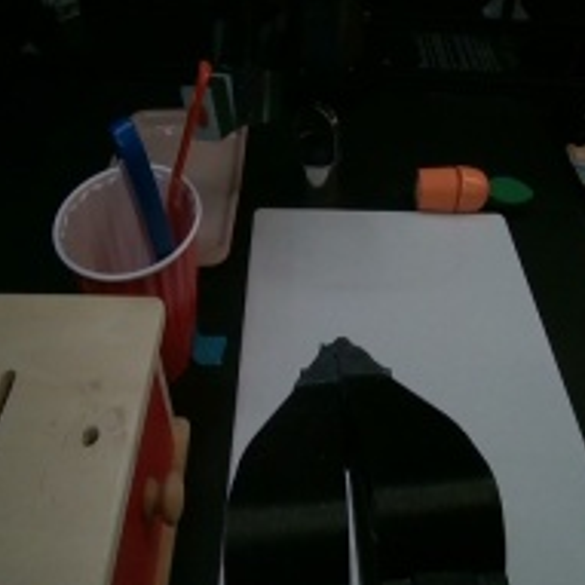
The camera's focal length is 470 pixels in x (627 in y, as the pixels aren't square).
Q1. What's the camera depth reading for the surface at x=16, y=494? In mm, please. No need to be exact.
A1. 222

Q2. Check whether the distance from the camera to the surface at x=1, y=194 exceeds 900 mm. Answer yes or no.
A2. no

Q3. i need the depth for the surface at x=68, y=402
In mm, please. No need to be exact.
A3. 250

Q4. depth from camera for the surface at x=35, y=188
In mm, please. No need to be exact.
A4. 541

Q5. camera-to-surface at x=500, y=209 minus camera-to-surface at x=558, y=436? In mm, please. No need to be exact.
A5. 147

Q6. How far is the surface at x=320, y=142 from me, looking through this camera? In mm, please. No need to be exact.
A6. 522

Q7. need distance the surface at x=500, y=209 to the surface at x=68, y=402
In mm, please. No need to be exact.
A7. 441

